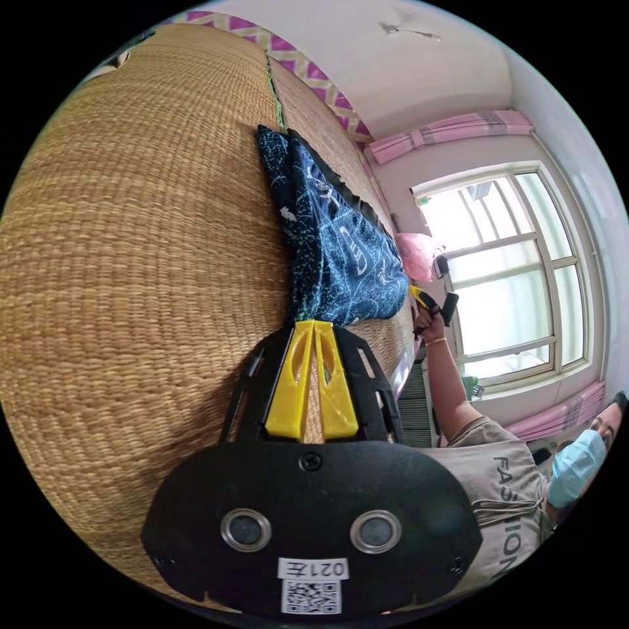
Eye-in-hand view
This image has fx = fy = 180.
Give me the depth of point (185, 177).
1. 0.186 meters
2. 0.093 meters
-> 2. 0.093 meters
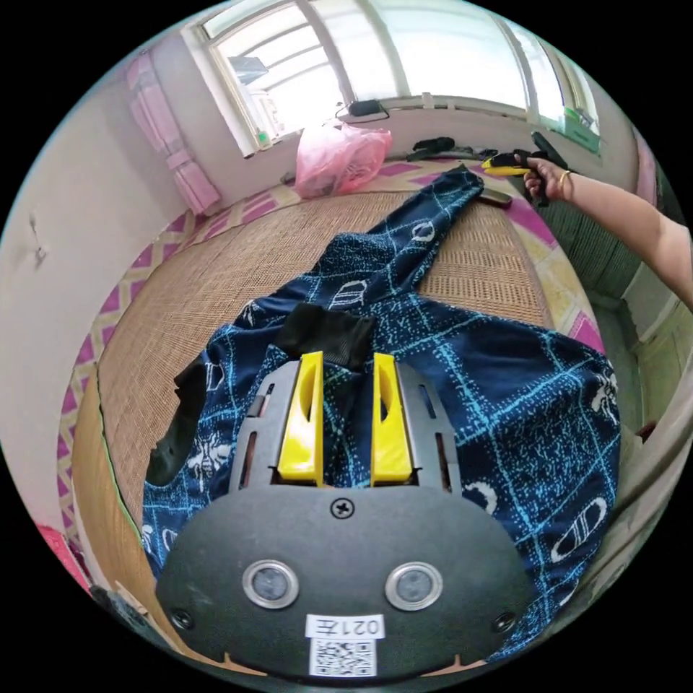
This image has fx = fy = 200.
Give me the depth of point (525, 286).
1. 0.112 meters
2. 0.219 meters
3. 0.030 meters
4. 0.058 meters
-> 2. 0.219 meters
